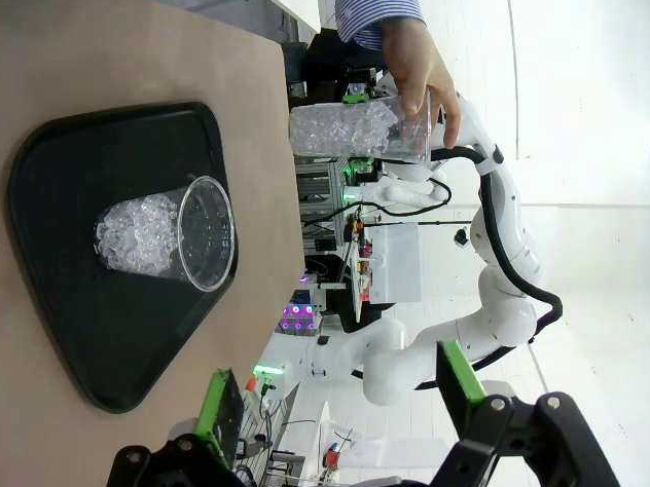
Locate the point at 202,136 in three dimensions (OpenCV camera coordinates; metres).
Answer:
(-0.164, -0.145, 0.465)

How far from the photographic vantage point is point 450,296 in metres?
3.94

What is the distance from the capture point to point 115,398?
299mm

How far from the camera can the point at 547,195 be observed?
3.61 metres

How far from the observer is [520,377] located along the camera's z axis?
2.79 metres

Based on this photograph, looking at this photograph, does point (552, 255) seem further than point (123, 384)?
Yes

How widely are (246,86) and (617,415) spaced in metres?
3.35

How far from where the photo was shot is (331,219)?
8.374 feet

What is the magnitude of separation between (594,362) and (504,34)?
10.968ft

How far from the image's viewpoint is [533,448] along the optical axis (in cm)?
8.9

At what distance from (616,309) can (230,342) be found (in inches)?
177.19

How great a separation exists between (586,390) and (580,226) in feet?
6.54

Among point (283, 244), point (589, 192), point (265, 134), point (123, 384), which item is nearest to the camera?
point (123, 384)

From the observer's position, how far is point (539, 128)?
10.991 feet

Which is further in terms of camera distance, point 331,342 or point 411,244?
point 411,244

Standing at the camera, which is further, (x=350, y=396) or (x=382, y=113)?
(x=350, y=396)

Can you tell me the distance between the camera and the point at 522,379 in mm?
2762

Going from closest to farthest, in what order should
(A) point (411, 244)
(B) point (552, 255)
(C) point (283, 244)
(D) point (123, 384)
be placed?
1. (D) point (123, 384)
2. (C) point (283, 244)
3. (A) point (411, 244)
4. (B) point (552, 255)

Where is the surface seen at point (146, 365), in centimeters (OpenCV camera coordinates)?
(-19.4, 12.9, 35.5)

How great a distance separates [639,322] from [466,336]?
154.97 inches

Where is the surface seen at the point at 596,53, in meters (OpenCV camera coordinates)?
(2.843, -2.072, 2.808)

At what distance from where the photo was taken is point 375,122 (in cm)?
35.7

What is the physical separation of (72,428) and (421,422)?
293.8 centimetres
